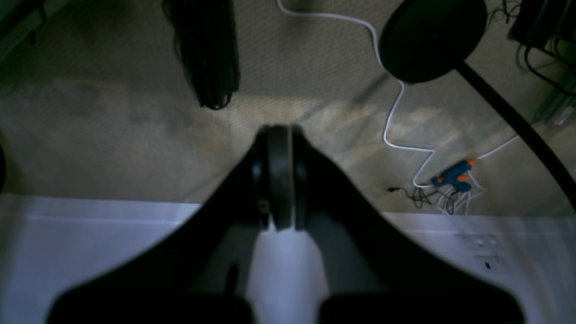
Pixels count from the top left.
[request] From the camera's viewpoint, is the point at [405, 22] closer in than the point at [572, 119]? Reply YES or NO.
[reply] YES
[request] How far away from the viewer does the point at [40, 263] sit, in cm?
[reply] ~91.0cm
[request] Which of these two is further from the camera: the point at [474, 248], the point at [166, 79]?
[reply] The point at [474, 248]
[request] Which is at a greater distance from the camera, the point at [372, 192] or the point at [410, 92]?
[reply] The point at [372, 192]
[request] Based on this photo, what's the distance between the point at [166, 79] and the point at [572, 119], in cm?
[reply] ~124.0cm
